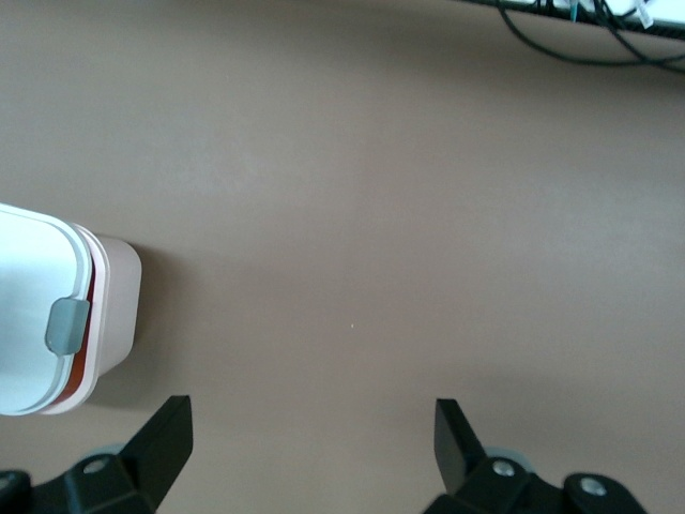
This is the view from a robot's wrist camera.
Q1. Moving the grey clip away from the photo's centre by pushing: which side is the pusher on, right or left?
[a] right [b] left
A1. [a] right

Q2. Suppose the image were accidentally flipped top-to-bottom. On which side of centre would the grey clip then be, right or left?
[a] right [b] left
A2. [b] left

